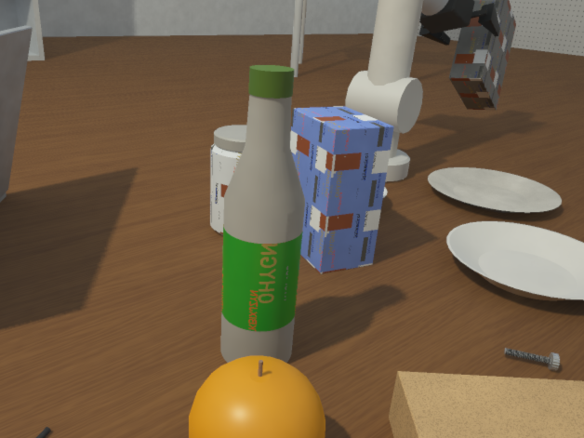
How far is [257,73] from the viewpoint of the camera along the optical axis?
334 mm

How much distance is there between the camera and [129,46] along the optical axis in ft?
7.66

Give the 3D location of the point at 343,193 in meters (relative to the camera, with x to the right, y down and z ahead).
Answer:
(0.052, -0.026, 0.531)

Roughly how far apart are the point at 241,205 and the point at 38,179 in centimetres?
53.0

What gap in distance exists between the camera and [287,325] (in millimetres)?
406

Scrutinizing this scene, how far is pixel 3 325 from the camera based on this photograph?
0.44m

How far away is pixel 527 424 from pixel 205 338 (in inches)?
9.87

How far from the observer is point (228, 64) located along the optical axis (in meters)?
2.00

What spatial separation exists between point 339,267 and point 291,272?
0.19 meters

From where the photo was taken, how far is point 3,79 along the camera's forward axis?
0.56m

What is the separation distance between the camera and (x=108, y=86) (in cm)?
144.0

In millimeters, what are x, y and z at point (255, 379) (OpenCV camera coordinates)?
(-21, 91, 293)

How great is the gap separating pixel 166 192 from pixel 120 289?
264 millimetres

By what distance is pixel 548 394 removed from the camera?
1.155 ft

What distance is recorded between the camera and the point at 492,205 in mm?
781

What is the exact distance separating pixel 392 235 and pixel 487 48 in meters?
0.56

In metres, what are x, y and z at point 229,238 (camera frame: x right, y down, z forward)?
(-0.046, 0.014, 0.374)

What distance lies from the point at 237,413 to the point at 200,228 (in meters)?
0.39
